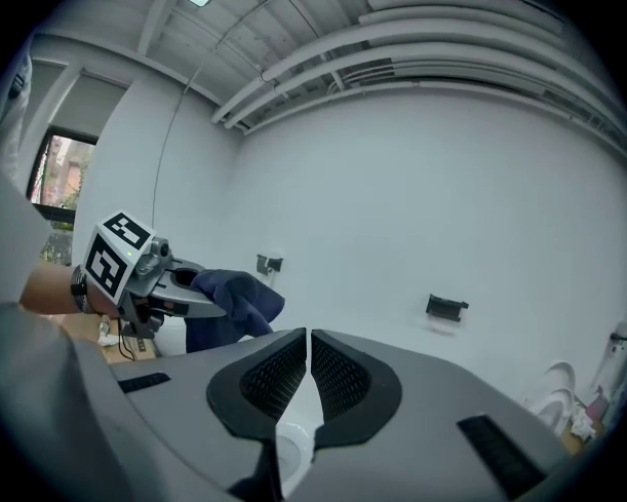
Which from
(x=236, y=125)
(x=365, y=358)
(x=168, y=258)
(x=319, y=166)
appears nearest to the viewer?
(x=365, y=358)

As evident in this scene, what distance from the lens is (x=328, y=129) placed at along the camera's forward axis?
1047mm

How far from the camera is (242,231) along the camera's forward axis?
1.391 m

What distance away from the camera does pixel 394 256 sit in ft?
2.463

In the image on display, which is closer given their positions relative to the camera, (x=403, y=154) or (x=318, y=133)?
(x=403, y=154)

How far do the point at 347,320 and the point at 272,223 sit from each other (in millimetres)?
893

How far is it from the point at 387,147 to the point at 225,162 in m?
1.757

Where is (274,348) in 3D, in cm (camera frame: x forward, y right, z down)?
(7.8, -2.2, 5.6)

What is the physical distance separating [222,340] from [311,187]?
3.469 ft

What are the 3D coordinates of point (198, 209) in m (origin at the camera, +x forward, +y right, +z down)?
(1.437, -1.260, -0.458)

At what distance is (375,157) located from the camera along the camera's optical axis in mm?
852

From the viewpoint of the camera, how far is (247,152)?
157.7cm

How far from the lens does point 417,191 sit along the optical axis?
2.361 feet

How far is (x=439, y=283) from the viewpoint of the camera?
24.52 inches

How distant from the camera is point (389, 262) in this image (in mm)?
759

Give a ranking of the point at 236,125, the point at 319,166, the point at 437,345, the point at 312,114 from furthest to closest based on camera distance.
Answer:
the point at 236,125 → the point at 312,114 → the point at 319,166 → the point at 437,345

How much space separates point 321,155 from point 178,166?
144.4 cm

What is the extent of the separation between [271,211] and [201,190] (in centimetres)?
98.0

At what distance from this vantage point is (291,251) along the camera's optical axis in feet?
3.524

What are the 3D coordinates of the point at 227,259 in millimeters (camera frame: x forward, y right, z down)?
(1477, -895, 83)

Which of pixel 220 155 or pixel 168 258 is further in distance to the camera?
pixel 220 155

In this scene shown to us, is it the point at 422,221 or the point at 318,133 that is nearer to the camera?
the point at 422,221

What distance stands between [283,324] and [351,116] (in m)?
1.647
